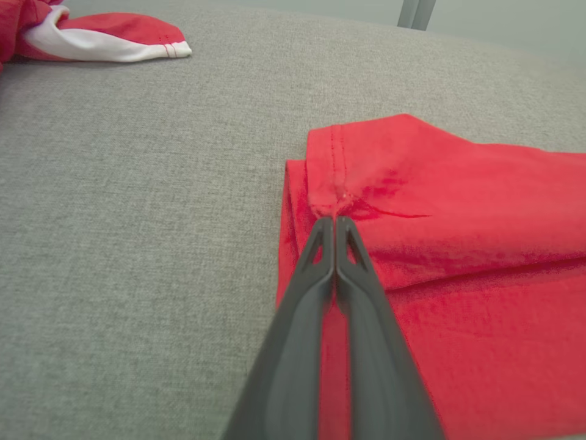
In this image, which is closer: the surface at (229, 84) or the surface at (14, 384)?
Answer: surface at (14, 384)
What's the z-distance of the surface at (108, 404) from the camera, in mm? Roughly is fine. Digits only.
Answer: 102
Is the surface at (204, 191) further back in the scene than the surface at (71, 327)?
Answer: yes
Depth of the surface at (96, 266) from the viewer, in mm? Roughly is fine. Digits only.
Answer: 125
What's the depth of the surface at (246, 66) in this frame, in mm? Roughly is fine. Digits only.
Answer: 215
distance the surface at (204, 191) and the surface at (96, 266)
In mm, please. Roughly is fine. Digits only.
Answer: 52
I need the actual distance from the surface at (14, 384) to the surface at (71, 327), not the on-screen one. In mm, please. Roughly is fine. Digits only.
Answer: 23
